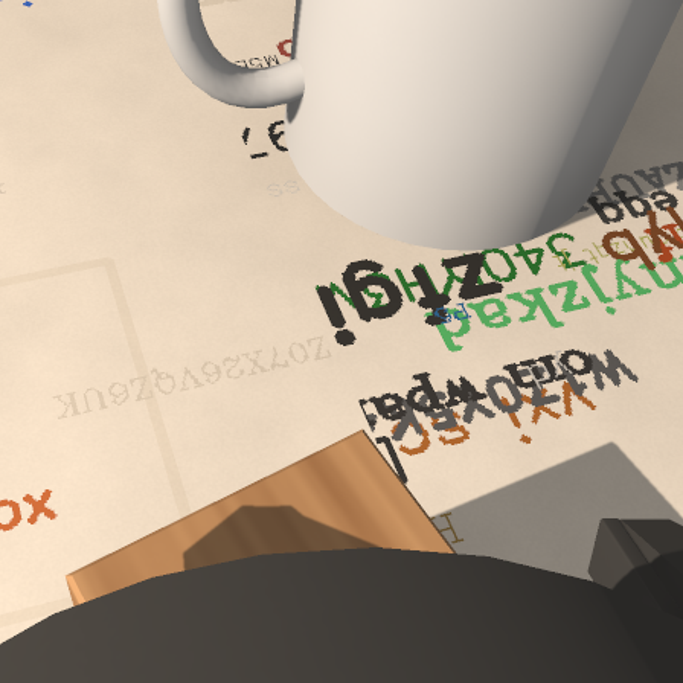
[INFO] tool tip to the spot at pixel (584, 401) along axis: 109 mm.
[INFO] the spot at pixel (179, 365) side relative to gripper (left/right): Left.
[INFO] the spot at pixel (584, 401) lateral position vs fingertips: Right by 82 mm.
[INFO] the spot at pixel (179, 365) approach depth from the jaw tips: 117 mm.
